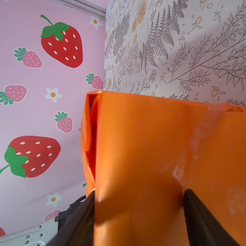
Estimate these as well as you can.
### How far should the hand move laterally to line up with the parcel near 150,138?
0.004 m to the right

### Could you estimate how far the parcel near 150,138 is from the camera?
Approx. 0.082 m

